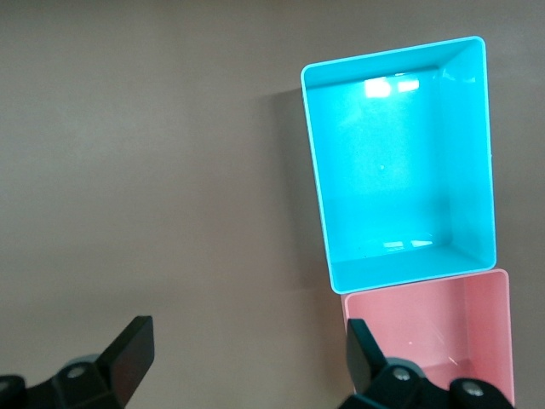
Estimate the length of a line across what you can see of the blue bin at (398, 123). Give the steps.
Actual size: about 31.9 cm
Opposite edges: (391, 51), (424, 279)
Size in pixels = sqrt((424 - 391)^2 + (279 - 51)^2) = 230 px
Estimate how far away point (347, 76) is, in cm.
49.3
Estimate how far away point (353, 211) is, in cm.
55.7
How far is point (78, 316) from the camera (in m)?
0.58
